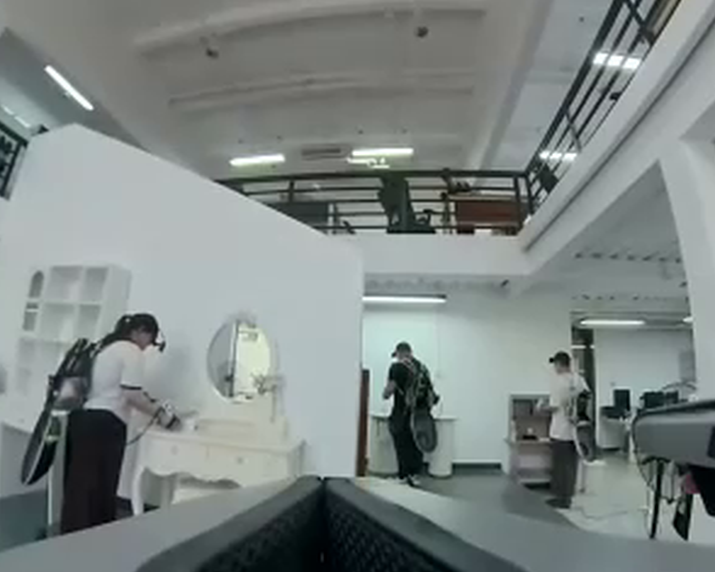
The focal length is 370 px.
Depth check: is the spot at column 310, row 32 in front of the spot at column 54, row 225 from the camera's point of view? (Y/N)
N

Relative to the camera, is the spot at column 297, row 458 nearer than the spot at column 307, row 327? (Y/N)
Y

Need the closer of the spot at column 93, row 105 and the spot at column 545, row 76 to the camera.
The spot at column 93, row 105

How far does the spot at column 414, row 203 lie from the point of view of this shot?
About 482 cm

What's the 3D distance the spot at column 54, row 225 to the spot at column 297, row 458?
About 316 cm

